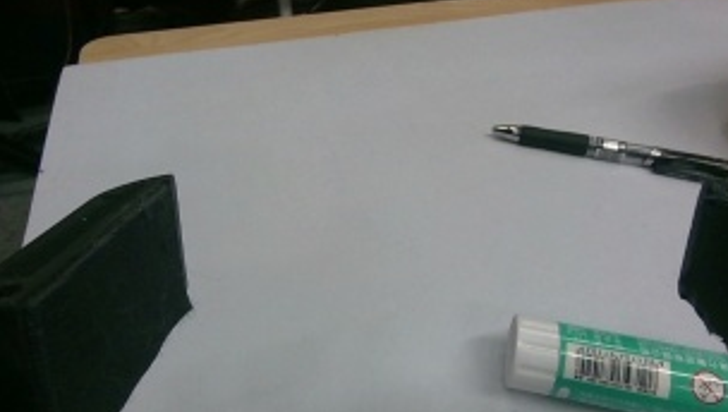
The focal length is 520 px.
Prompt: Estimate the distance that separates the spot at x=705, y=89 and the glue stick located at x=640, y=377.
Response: 27.8 cm.

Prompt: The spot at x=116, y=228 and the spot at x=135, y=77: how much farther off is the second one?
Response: 28.6 cm.

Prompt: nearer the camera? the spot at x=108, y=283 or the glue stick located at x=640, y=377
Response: The spot at x=108, y=283.

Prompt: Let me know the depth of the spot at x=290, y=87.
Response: 34.9 cm.

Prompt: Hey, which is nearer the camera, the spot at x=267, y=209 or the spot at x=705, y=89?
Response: The spot at x=267, y=209.

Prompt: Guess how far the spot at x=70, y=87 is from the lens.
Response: 34.9 cm.

